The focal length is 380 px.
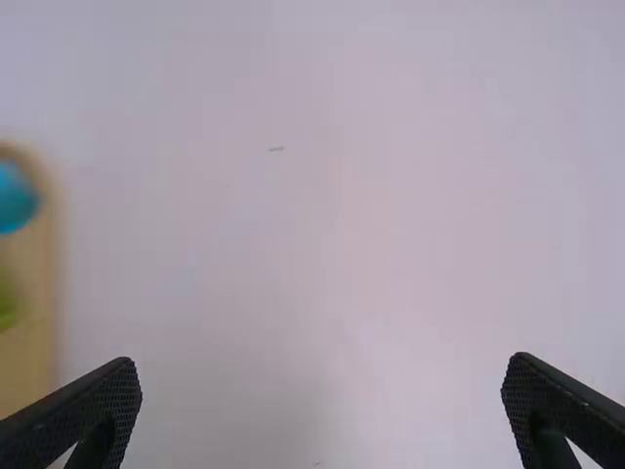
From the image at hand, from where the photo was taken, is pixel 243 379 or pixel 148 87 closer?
pixel 243 379

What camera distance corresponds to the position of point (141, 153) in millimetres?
216

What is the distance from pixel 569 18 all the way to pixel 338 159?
11.39 inches

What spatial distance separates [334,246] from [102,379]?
0.155 m

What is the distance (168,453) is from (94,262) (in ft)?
0.325

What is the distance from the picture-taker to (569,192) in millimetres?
276

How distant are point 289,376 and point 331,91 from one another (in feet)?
0.608

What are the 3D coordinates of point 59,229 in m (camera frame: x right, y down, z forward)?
(-0.134, -0.005, 0.193)

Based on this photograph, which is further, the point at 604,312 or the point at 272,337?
the point at 604,312

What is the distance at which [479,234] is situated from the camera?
0.247 m

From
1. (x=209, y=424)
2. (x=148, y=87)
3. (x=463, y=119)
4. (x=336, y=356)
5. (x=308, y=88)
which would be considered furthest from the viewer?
(x=463, y=119)

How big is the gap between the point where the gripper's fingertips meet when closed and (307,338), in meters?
0.109

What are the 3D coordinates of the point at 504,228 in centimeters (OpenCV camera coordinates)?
(12.2, -0.7, 25.3)

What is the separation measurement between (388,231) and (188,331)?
12.7 cm

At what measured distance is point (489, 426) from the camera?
207 millimetres

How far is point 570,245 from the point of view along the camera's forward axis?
26.0cm

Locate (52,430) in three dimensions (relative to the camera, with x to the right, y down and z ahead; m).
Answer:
(-0.046, 0.033, 0.065)

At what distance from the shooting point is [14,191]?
17.7 cm

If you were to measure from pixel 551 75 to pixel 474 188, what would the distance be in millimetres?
147

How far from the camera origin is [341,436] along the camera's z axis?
0.189m

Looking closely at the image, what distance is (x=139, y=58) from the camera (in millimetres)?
237

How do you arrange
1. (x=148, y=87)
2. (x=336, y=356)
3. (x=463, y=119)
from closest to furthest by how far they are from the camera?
(x=336, y=356), (x=148, y=87), (x=463, y=119)

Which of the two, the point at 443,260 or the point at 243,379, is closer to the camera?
the point at 243,379

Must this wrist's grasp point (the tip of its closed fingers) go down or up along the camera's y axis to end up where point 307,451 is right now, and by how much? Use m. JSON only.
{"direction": "down", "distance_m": 0.069}

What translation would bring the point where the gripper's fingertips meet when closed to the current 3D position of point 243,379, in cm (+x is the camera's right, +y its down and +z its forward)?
(-3.9, 3.6, 9.4)

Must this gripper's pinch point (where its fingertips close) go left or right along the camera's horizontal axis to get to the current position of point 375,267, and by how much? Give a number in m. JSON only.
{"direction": "right", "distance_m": 0.031}

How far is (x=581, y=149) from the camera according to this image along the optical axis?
29.4 centimetres
